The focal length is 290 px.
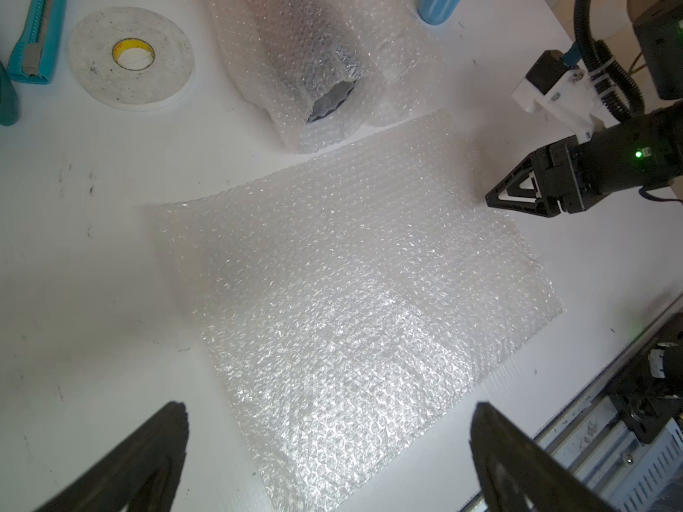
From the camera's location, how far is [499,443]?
81mm

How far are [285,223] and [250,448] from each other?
0.204m

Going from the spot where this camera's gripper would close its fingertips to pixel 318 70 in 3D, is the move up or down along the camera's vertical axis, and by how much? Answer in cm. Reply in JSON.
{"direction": "up", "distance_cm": 20.6}

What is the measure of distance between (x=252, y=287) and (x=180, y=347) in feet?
0.267

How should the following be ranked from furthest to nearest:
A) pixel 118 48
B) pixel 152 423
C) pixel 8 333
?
1. pixel 118 48
2. pixel 8 333
3. pixel 152 423

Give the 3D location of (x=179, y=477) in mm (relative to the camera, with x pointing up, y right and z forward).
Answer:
(-66, -52, 89)

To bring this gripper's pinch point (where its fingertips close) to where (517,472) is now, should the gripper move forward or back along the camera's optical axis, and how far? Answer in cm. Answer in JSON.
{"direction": "back", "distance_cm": 2.2}

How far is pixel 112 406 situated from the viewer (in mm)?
234

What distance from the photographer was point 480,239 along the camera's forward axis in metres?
0.371

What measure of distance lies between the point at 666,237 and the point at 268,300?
1.993 feet

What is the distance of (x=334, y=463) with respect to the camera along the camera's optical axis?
0.268 metres

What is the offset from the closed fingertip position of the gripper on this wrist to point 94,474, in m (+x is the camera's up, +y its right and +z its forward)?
(0.003, -0.052, -0.033)

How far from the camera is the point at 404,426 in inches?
11.51

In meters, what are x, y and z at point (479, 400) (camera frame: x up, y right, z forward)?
(-0.147, 0.149, 0.320)

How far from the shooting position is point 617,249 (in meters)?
0.430

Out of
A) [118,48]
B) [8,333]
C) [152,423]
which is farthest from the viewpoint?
[118,48]

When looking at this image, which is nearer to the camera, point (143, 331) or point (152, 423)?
point (152, 423)

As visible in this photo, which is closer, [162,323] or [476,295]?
[162,323]

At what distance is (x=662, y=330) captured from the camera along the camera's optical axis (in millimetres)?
414

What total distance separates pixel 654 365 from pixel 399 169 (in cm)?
39.6

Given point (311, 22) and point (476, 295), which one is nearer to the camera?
point (311, 22)

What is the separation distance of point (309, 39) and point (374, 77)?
6.9cm

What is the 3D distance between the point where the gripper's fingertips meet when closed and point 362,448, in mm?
221

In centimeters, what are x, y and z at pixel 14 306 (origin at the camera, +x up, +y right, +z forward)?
(-4.1, -28.0, 23.2)

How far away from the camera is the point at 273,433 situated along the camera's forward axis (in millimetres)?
260

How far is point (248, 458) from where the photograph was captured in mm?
251

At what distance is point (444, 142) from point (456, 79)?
0.113m
